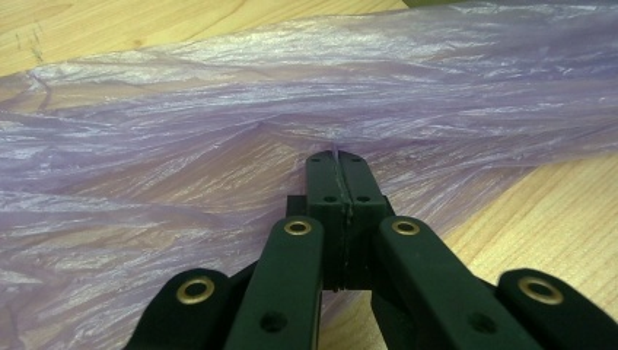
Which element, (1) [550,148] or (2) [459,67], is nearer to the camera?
(1) [550,148]

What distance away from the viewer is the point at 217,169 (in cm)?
11.4

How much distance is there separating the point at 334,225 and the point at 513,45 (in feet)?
0.418

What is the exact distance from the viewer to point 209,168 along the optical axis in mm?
114

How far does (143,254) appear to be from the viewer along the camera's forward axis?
9.7 centimetres

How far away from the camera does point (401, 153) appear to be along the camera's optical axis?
0.386 ft

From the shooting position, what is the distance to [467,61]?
0.144 metres

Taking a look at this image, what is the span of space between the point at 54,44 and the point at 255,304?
0.646ft

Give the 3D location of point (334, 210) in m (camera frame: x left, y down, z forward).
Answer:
(-0.007, 0.009, 0.082)

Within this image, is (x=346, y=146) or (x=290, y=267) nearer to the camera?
(x=290, y=267)

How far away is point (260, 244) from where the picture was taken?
99 millimetres

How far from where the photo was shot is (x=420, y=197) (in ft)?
0.339

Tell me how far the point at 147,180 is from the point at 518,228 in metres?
0.133

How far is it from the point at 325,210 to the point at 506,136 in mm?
81

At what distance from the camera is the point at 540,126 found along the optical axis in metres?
0.119

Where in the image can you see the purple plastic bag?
(219, 131)

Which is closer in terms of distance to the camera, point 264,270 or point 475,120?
point 264,270

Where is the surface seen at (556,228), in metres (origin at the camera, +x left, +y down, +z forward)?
(-0.089, 0.019, 0.113)
